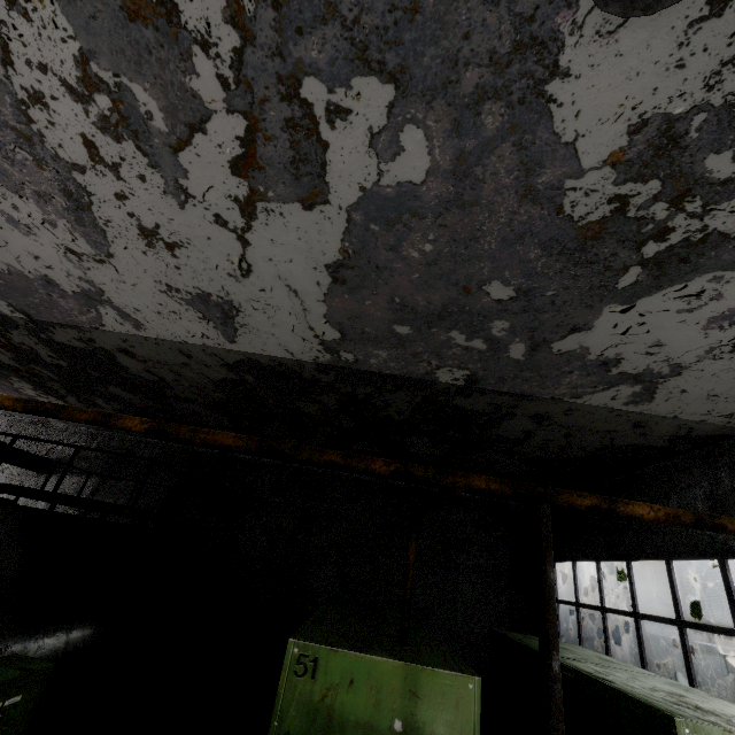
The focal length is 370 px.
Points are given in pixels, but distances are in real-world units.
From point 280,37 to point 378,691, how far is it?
18.9 ft

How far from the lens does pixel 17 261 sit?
5.50 m

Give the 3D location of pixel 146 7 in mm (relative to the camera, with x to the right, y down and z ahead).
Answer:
(-1529, -2489, 2541)

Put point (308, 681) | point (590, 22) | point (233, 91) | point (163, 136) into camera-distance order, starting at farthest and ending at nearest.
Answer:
1. point (308, 681)
2. point (163, 136)
3. point (233, 91)
4. point (590, 22)

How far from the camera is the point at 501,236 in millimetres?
3697

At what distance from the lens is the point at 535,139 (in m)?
2.87

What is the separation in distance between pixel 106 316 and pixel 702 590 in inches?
1007

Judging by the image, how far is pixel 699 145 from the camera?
2717mm

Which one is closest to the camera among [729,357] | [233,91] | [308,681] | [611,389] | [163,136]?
[233,91]

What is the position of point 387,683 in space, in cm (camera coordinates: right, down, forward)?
(21, 323, 375)

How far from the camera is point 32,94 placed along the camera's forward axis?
3.22m

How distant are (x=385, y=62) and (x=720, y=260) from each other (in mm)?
3573

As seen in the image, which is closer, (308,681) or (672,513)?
(672,513)

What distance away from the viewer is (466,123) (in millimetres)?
2848

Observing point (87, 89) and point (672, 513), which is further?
point (87, 89)

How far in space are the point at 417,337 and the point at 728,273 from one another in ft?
11.2

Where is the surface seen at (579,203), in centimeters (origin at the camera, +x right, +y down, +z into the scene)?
(188, -145, 327)

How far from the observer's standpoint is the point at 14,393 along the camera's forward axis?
1236 centimetres

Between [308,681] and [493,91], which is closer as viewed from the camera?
[493,91]

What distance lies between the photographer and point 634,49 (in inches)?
91.3

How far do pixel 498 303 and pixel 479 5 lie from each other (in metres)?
2.88

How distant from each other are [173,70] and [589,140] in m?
3.26

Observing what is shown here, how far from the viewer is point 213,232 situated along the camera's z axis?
432cm
